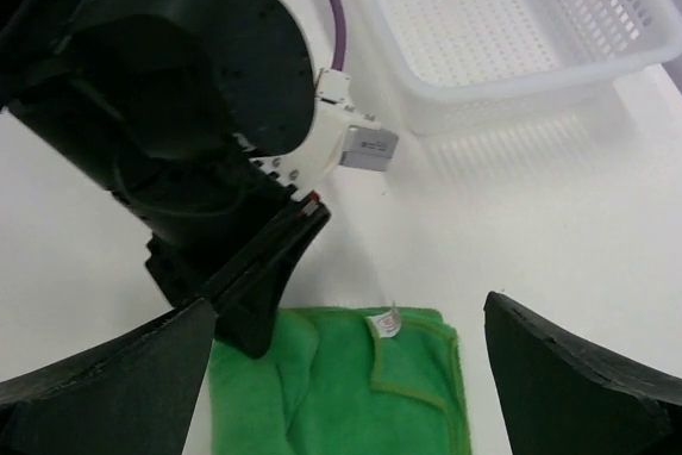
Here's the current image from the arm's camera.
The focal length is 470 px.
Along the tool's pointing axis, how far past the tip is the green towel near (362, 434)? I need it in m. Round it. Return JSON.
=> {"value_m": 0.03}
